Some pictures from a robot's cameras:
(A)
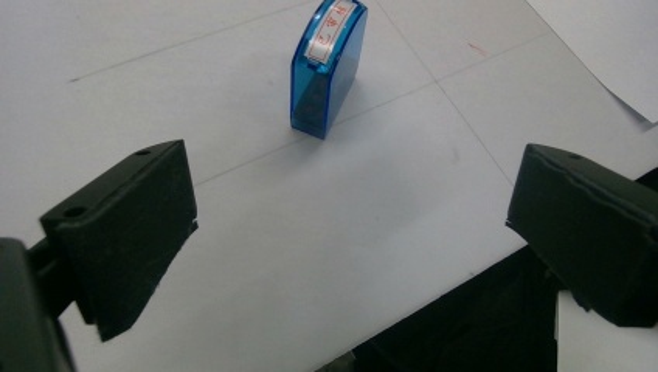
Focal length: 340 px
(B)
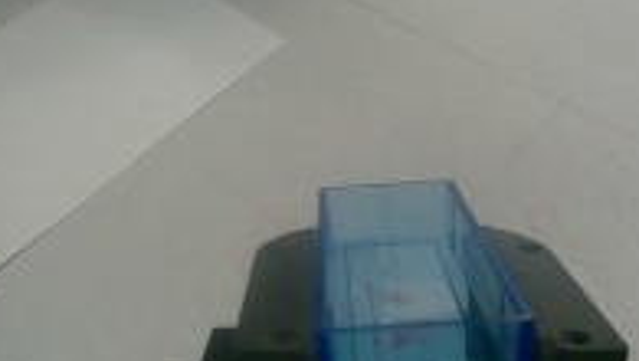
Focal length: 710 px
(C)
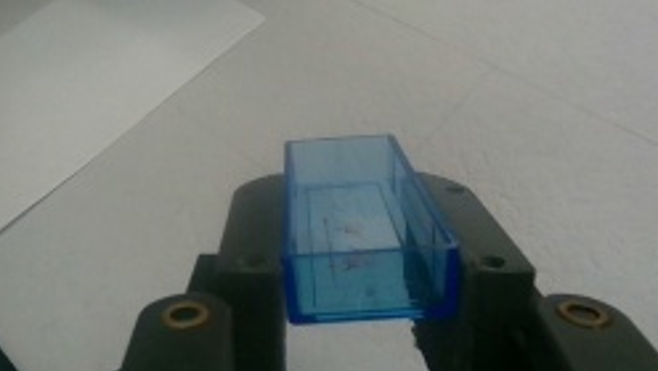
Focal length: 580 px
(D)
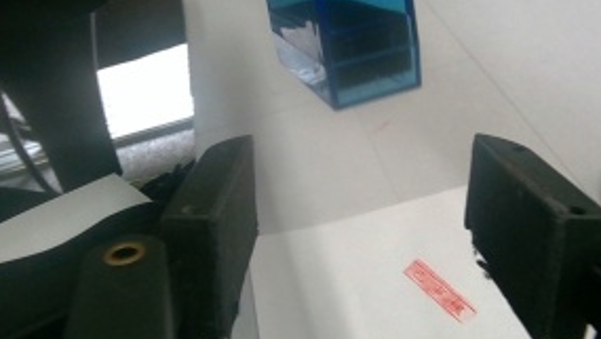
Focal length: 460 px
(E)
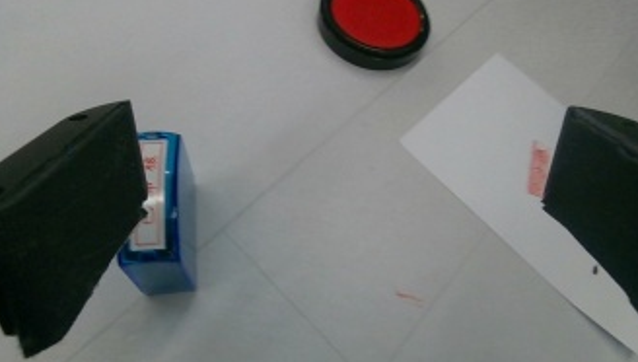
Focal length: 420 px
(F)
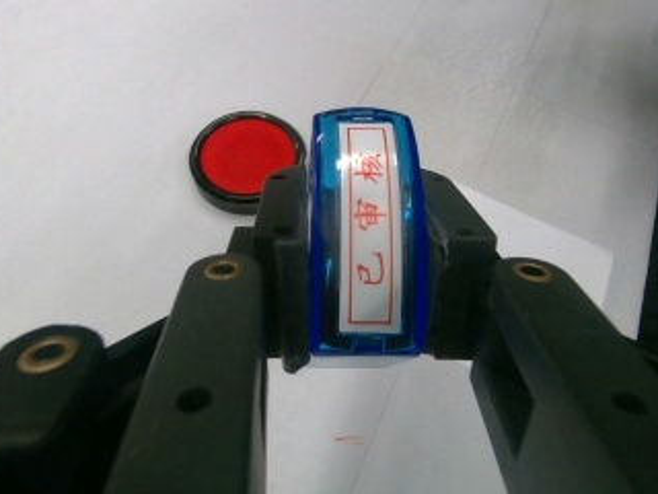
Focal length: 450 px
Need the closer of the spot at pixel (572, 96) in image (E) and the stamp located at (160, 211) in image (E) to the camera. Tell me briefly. Looks like the stamp located at (160, 211) in image (E).
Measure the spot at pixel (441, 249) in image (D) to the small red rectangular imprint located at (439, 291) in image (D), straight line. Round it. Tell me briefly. Just about 2 centimetres.
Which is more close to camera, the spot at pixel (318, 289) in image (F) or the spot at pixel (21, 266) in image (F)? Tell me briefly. The spot at pixel (318, 289) in image (F) is closer.
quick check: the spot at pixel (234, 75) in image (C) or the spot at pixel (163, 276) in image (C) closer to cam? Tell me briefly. The spot at pixel (163, 276) in image (C) is closer.
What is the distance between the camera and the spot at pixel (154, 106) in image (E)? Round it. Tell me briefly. The camera is 21 centimetres from the spot at pixel (154, 106) in image (E).
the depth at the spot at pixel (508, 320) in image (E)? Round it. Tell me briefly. Depth: 20 centimetres.
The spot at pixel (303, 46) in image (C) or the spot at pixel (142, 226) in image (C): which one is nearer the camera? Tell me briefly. That's the spot at pixel (142, 226) in image (C).
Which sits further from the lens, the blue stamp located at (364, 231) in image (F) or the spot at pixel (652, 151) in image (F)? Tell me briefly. The spot at pixel (652, 151) in image (F) sits farther back.
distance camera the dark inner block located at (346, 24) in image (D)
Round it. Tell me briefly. The dark inner block located at (346, 24) in image (D) sits about 10 centimetres away.
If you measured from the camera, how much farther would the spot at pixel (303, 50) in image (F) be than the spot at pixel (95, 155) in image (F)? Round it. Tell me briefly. 5 centimetres behind.
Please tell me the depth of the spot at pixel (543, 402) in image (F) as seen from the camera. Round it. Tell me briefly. I'd estimate 6 centimetres.
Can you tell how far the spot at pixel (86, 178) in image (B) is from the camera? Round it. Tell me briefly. The spot at pixel (86, 178) in image (B) sits about 24 centimetres away.
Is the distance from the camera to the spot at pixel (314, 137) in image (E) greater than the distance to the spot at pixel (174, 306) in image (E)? Yes.
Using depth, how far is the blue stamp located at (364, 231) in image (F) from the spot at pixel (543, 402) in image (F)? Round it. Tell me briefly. About 5 centimetres.
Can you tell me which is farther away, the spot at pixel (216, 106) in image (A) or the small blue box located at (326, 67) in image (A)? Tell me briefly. The spot at pixel (216, 106) in image (A) is farther.
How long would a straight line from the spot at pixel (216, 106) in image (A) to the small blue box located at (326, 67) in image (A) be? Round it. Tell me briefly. 8 centimetres or so.
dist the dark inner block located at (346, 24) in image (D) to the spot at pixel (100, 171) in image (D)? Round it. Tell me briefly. It comes to 44 centimetres.
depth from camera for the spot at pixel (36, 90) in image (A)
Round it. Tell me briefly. Its depth is about 19 centimetres.
